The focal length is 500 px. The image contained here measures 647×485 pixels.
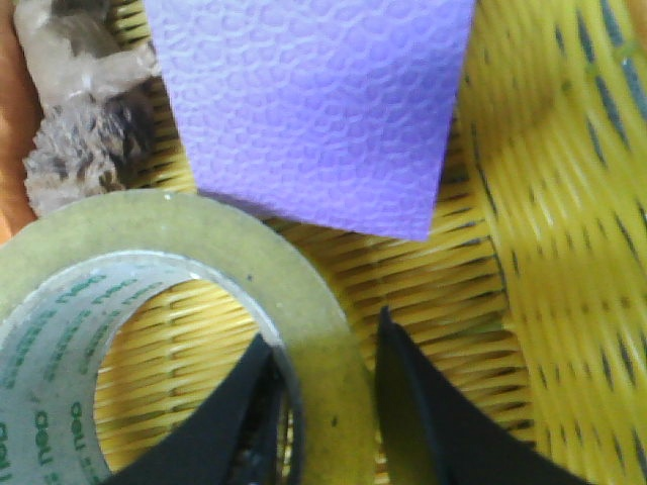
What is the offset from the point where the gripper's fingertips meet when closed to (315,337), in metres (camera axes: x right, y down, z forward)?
(-0.004, -0.010, -0.016)

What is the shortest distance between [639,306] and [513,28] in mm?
71

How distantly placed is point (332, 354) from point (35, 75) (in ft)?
0.45

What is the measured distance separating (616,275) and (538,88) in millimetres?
46

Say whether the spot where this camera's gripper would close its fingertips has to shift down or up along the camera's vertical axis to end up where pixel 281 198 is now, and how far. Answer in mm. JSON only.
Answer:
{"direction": "up", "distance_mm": 39}

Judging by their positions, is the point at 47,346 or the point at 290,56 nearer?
the point at 290,56

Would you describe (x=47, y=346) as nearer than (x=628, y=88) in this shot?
No

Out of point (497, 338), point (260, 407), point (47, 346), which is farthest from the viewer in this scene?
point (497, 338)

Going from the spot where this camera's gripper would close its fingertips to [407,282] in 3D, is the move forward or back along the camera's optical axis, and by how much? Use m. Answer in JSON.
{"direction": "forward", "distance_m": 0.037}

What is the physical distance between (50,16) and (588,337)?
7.19 inches

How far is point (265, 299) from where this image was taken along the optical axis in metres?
0.10

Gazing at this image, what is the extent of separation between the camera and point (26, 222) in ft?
0.56

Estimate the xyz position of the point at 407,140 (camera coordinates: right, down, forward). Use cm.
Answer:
(1.7, -1.7, 9.6)

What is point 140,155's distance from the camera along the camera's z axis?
6.45 inches

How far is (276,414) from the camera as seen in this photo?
9.9 centimetres

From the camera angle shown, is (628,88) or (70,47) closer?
(628,88)

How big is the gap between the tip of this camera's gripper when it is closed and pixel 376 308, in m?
0.04

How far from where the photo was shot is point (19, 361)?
115 mm

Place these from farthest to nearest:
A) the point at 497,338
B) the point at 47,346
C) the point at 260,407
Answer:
the point at 497,338 → the point at 47,346 → the point at 260,407

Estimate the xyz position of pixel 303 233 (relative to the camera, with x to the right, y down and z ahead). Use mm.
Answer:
(-5, 1, 164)

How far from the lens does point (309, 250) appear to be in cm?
16.3

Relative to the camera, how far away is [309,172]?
10.4 cm

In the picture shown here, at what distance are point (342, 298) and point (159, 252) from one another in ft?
0.23

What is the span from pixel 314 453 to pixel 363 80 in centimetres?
7.1

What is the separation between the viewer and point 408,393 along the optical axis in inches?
3.30

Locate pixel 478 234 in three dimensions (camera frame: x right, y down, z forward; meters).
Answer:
(0.048, 0.001, 0.152)

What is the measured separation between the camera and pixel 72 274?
10.4cm
